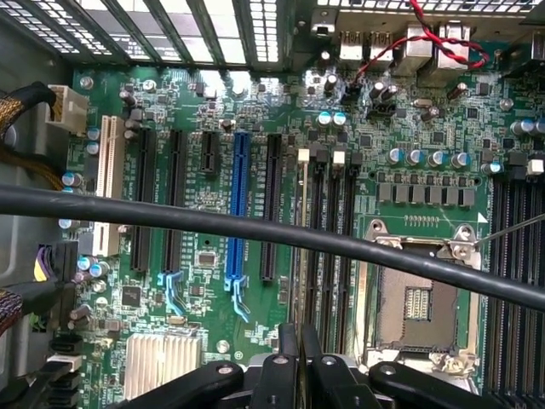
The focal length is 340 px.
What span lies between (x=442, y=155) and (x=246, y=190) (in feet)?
0.404

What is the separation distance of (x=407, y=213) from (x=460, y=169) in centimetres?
4.4

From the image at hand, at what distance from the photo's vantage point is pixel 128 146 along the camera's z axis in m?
0.216

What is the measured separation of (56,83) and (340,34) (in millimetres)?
182

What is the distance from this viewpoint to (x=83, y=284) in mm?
217

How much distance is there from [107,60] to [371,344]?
248mm

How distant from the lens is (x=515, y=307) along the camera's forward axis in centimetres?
20.7

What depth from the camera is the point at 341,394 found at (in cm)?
8.3

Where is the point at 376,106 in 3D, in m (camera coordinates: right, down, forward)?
(0.064, -0.063, 0.205)

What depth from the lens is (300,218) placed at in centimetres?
21.2

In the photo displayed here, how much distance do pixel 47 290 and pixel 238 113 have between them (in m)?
0.145

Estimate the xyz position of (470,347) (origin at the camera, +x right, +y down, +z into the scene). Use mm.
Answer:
(125, 87, 209)

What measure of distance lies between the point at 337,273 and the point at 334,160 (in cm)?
7.1

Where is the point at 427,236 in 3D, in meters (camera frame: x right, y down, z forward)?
(0.099, 0.018, 0.211)

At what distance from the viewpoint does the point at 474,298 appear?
210mm

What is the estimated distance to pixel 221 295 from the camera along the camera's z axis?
21.5cm

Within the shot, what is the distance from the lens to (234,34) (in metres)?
0.179

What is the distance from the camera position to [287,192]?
215mm
